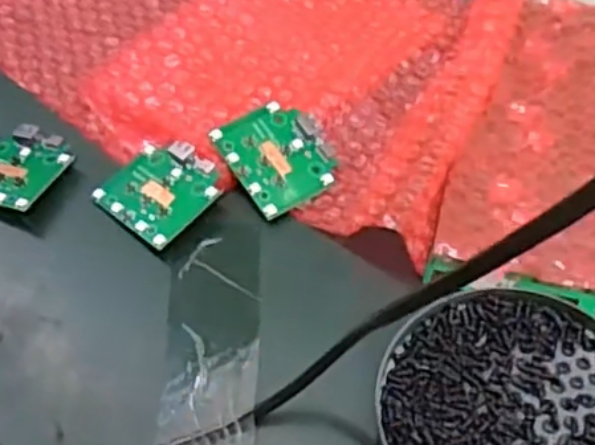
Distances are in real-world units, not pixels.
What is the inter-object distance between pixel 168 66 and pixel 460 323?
215 mm

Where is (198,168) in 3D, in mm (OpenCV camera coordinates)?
(-52, -27, 420)

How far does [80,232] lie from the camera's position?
0.417m

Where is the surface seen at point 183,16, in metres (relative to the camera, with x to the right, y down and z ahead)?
(-0.065, -0.116, 0.466)

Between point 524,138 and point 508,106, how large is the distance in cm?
2.4

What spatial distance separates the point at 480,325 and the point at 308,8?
0.735 ft

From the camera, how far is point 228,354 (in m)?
0.369

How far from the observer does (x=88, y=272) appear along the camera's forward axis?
1.314ft

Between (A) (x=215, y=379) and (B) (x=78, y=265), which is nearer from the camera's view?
(A) (x=215, y=379)

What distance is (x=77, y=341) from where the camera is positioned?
1.242 ft

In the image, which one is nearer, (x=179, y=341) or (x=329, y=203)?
(x=179, y=341)

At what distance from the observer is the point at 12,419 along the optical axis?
0.356 metres

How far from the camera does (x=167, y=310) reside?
38.5 cm

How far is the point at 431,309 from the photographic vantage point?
1.171 feet

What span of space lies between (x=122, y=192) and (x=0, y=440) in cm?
13.9

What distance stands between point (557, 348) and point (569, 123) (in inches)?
5.24

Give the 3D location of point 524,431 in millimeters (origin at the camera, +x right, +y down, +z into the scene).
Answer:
(94, 87, 324)

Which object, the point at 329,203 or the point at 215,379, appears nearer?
the point at 215,379

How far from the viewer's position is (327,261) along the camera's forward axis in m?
0.395

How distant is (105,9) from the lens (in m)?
0.518

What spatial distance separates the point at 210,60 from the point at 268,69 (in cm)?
3.3
